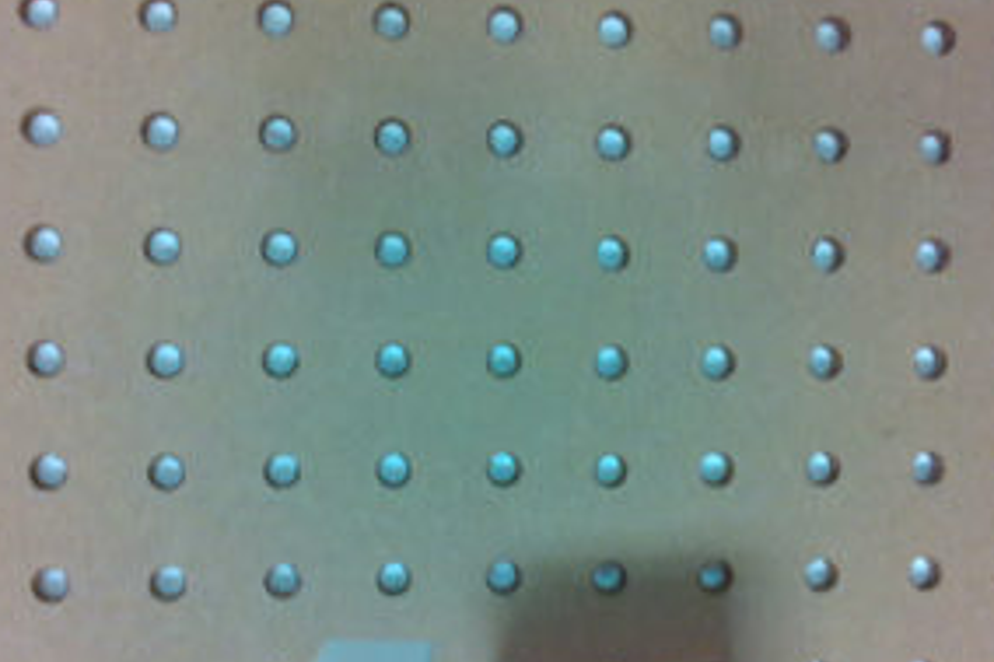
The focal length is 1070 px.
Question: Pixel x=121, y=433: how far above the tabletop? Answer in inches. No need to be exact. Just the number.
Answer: 0

